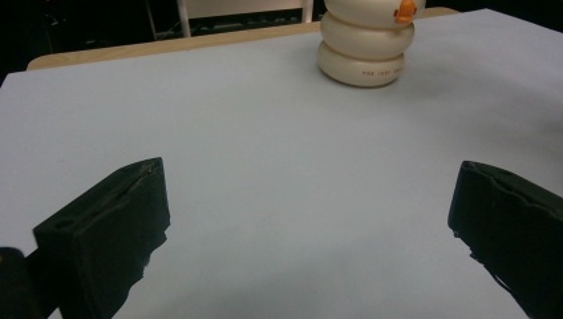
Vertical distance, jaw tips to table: 3 inches.
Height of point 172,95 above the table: 0 inches.
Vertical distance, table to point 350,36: 2 inches.
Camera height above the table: 6 inches.
